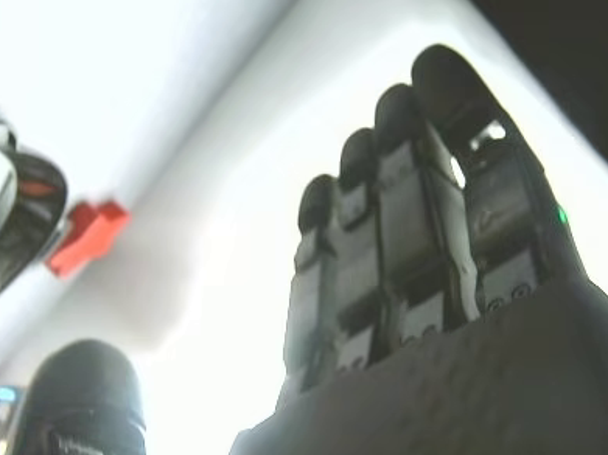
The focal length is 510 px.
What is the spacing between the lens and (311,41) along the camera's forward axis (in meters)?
0.368

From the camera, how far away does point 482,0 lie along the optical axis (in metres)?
0.404

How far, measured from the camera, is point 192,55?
0.302 metres

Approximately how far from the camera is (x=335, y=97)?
377 millimetres

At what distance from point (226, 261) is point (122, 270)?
0.091 meters

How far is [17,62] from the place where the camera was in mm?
200

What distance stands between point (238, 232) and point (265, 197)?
3.6 cm

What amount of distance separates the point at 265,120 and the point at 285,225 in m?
0.080

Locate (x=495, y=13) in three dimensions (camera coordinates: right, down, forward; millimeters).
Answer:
(147, -163, 404)

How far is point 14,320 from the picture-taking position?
0.405 m

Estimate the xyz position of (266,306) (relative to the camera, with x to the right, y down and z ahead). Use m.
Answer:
(-0.031, 0.067, 0.428)

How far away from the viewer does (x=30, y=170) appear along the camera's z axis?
0.230 m

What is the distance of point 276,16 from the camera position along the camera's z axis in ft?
1.168

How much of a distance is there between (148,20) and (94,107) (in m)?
0.051

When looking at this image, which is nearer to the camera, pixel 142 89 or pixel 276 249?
pixel 142 89

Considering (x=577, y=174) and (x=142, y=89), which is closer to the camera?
(x=142, y=89)

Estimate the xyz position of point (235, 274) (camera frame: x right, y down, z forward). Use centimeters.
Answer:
(-5.6, 3.9, 42.3)

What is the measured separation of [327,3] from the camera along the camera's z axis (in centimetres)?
35.9

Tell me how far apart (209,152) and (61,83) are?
0.555 feet

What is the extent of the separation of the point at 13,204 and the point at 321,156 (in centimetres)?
20.4
